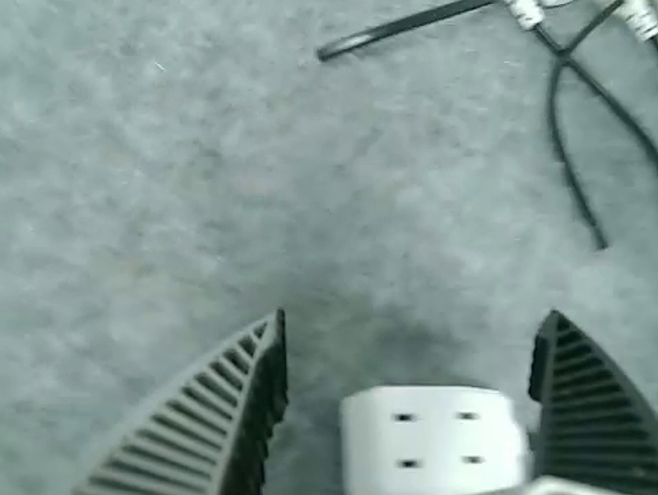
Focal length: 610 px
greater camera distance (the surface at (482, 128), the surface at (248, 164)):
surface at (482, 128)
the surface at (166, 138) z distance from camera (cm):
21
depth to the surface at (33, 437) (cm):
16
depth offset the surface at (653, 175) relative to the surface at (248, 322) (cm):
8
